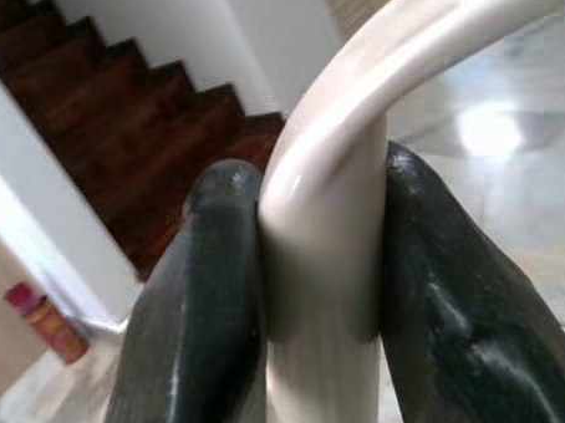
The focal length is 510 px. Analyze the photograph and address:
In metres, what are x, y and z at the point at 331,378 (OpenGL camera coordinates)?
(0.008, -0.028, -0.086)

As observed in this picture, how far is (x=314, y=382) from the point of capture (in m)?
0.087

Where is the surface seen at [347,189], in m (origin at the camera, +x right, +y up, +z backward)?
(0.008, 0.003, -0.066)

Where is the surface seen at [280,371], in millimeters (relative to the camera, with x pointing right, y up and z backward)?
(0, -28, -88)

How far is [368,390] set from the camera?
93mm

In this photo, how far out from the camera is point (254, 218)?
0.073 metres

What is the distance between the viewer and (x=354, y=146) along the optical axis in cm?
6.2

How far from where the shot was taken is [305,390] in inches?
3.49

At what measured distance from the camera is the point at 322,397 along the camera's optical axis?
0.089 metres

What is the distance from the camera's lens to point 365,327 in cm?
8.1

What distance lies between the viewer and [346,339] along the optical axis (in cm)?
8.1

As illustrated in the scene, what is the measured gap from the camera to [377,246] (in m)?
0.074
